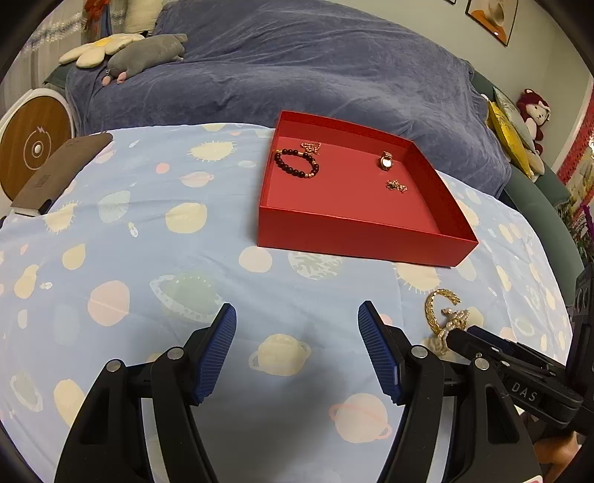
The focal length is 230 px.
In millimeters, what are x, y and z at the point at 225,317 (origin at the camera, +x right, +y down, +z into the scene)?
(-35, 32, 102)

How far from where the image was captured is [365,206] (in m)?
0.278

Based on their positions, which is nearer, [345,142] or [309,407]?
[309,407]

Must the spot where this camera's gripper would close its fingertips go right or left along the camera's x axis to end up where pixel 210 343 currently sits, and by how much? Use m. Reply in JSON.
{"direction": "left", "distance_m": 0.035}

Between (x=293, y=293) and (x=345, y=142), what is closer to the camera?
(x=293, y=293)

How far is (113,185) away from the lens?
21.9 cm

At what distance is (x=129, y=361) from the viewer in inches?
4.87

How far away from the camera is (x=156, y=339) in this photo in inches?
5.55

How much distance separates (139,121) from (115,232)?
0.784m

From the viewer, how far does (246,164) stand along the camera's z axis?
28.5cm

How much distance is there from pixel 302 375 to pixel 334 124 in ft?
1.159

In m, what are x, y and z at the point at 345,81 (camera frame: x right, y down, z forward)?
(0.194, -0.696, 0.752)

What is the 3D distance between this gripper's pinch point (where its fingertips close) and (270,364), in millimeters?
55

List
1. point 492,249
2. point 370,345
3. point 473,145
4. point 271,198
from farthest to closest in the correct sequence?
point 473,145 → point 492,249 → point 271,198 → point 370,345

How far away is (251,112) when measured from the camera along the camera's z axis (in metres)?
0.680

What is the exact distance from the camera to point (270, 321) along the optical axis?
17.1 centimetres

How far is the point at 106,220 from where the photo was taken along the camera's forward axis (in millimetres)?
188

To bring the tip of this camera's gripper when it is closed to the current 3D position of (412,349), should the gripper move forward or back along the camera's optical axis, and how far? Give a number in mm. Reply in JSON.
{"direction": "back", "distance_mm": 56}

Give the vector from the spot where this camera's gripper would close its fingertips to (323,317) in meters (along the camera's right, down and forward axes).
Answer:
(0.020, 0.020, 0.051)

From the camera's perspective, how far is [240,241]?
21.1 centimetres

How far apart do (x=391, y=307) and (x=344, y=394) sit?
0.303 ft

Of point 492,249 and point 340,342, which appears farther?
point 492,249

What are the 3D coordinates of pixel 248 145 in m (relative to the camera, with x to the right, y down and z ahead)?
(-0.076, -0.157, 0.316)

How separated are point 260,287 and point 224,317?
86 millimetres

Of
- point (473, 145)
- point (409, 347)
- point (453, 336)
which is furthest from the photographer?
point (473, 145)

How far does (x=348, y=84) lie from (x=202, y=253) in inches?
34.85

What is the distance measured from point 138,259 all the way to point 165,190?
0.315 ft
